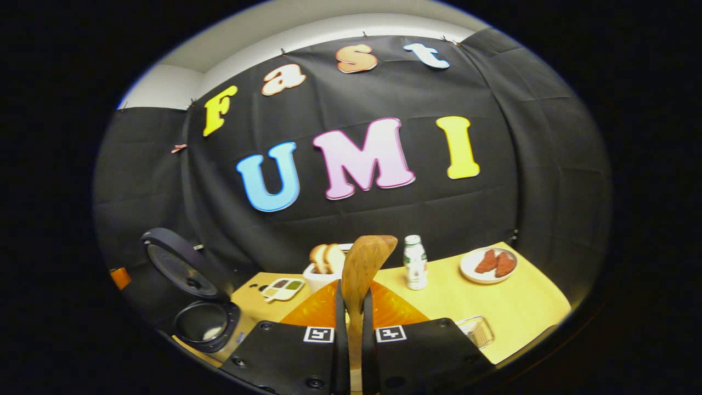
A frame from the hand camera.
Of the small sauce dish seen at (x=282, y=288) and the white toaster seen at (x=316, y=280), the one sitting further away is the small sauce dish.
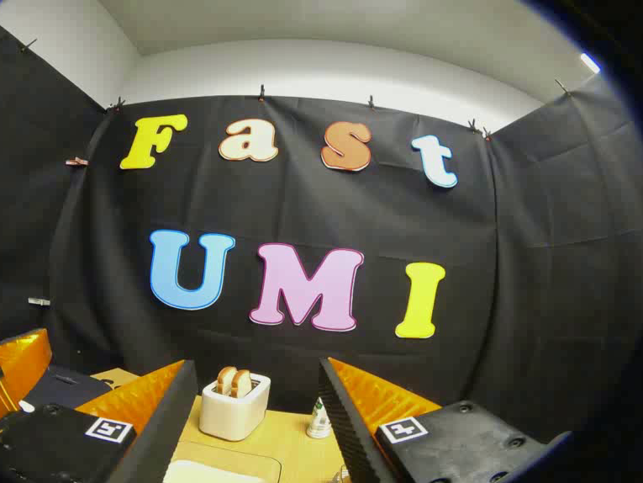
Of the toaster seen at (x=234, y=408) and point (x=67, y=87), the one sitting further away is point (x=67, y=87).
